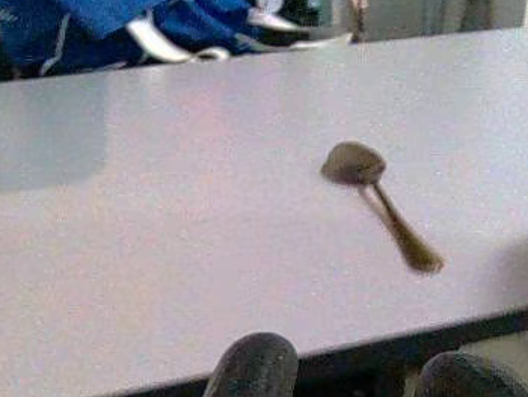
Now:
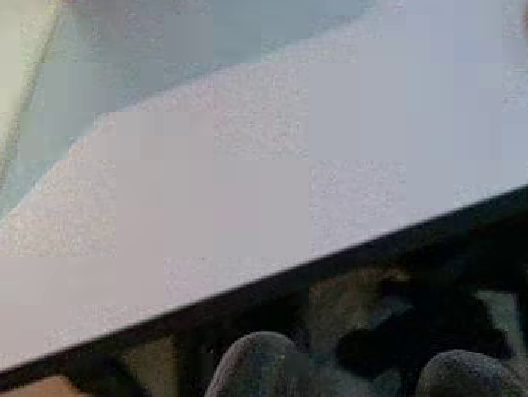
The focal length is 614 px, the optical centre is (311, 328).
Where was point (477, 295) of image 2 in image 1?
out of view
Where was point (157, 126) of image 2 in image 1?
out of view
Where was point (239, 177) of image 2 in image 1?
out of view
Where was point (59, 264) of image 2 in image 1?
out of view
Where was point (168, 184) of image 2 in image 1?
out of view
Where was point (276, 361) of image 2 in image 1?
on the gripper
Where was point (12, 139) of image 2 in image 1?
out of view
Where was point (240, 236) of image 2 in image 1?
out of view
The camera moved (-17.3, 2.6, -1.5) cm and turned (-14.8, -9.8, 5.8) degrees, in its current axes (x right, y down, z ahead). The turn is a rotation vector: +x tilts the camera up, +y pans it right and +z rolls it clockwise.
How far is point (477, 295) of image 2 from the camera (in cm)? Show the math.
Same point in image 1: out of view, so can't triangulate
Estimated depth ≈ 85.4 cm
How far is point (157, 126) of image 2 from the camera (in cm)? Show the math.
Same point in image 1: out of view, so can't triangulate
Estimated depth ≈ 43.2 cm
